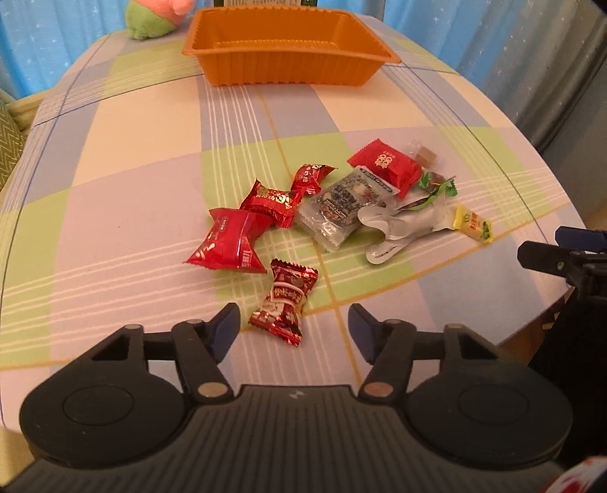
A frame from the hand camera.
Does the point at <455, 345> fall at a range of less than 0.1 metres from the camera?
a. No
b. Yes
b
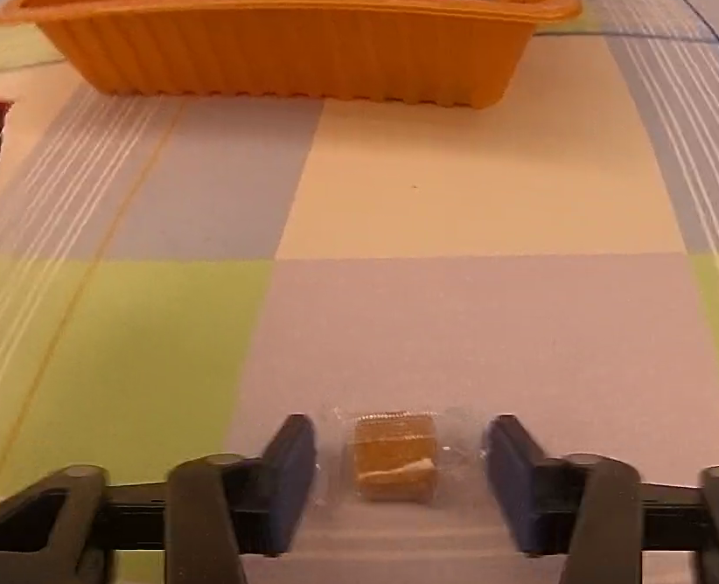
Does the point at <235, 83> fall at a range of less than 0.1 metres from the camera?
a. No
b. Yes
a
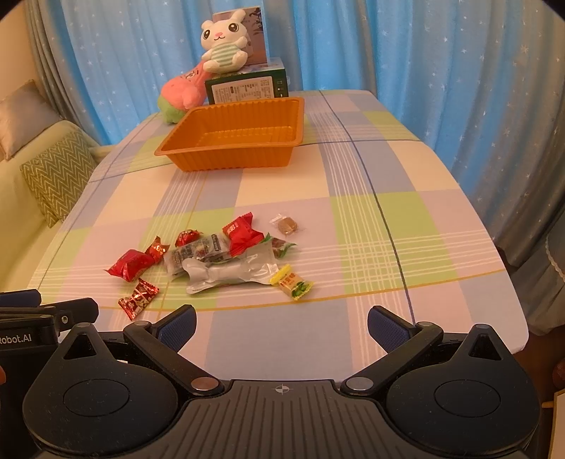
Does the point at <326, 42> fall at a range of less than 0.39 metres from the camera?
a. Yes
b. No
b
